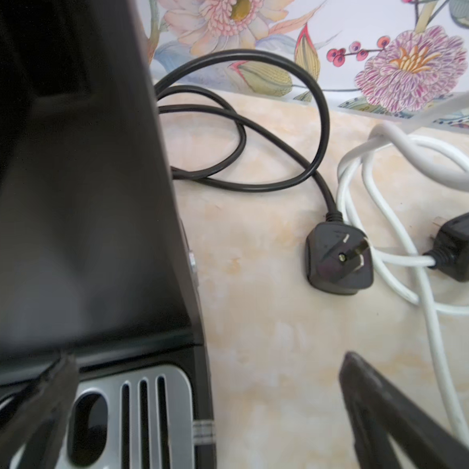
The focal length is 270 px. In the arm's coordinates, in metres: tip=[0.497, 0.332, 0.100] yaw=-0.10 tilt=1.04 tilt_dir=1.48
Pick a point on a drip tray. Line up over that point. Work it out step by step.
Drip tray: at (141, 405)
Going straight down, the gripper lands at: (211, 387)
Offset right in the image ~ -0.034 m
Offset up in the image ~ -0.008 m
Image right, in the arm's axes = (cos(yaw), sin(yaw)) = (cos(-0.10), sin(-0.10)) = (0.995, -0.100)
Image up, in the arm's axes = (-sin(yaw), cos(yaw)) = (0.100, 0.995)
Move = offset right * image right + offset up * image up = -0.034 * (0.995, -0.100) + (-0.008) * (0.100, 0.995) = (-0.035, -0.005) m
New position = tip + move = (0.497, 0.332) + (-0.035, -0.005) = (0.462, 0.327) m
Length of the move = sqrt((-0.035)**2 + (-0.005)**2) = 0.035 m
Lined up to begin with (within 0.02 m)? 0.035 >= 0.02, so no
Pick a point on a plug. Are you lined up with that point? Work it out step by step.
Plug: at (338, 260)
Going straight down, the gripper lands at: (211, 387)
Offset right in the image ~ 0.086 m
Offset up in the image ~ 0.069 m
Image right, in the arm's axes = (cos(yaw), sin(yaw)) = (cos(-0.10), sin(-0.10)) = (0.995, -0.100)
Image up, in the arm's axes = (-sin(yaw), cos(yaw)) = (0.100, 0.995)
Move = offset right * image right + offset up * image up = 0.086 * (0.995, -0.100) + 0.069 * (0.100, 0.995) = (0.092, 0.060) m
New position = tip + move = (0.497, 0.332) + (0.092, 0.060) = (0.589, 0.392) m
Length of the move = sqrt(0.092**2 + 0.060**2) = 0.110 m
Lined up (within 0.02 m)? 0.110 >= 0.02, so no
